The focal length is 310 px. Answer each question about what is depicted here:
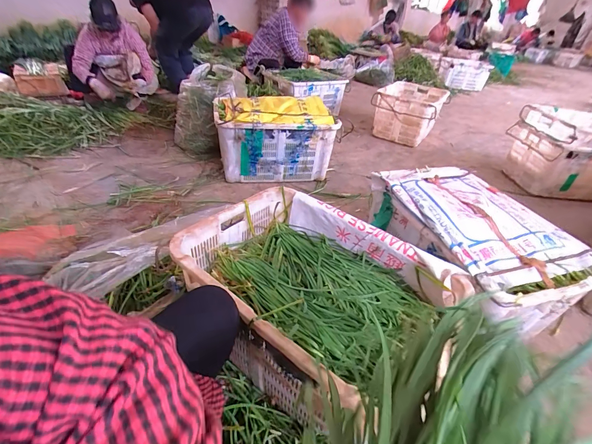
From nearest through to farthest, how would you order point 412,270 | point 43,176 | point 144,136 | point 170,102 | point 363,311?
point 363,311 < point 412,270 < point 43,176 < point 144,136 < point 170,102

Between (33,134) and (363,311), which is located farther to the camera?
(33,134)

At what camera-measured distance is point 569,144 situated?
1.825 metres

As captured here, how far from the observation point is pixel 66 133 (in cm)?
179.0

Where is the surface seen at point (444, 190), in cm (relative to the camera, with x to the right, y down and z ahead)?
(54.6, -11.5, 112.3)

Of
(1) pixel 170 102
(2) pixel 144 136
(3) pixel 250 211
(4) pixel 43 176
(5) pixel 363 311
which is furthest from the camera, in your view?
(1) pixel 170 102

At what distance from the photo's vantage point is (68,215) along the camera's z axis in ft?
4.259

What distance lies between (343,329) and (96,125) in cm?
197.9

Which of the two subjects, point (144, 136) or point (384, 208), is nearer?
point (384, 208)

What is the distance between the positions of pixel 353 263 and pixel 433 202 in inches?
14.18

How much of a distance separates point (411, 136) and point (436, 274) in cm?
207.2

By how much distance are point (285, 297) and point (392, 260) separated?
1.113 ft

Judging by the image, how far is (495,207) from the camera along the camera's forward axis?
3.466 feet

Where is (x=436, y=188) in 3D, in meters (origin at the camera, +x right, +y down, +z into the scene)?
(0.515, -0.121, 1.121)

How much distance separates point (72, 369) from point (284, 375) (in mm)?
531

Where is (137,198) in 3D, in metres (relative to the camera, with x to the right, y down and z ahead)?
(-0.754, -0.113, 1.452)

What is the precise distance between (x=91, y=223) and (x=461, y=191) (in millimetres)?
1496

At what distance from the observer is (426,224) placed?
36.73 inches

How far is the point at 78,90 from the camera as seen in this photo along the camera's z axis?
7.145 feet

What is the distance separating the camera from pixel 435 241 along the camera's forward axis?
89.9cm

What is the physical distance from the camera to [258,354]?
692 millimetres

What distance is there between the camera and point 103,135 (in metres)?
1.855

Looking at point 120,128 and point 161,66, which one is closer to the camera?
point 120,128
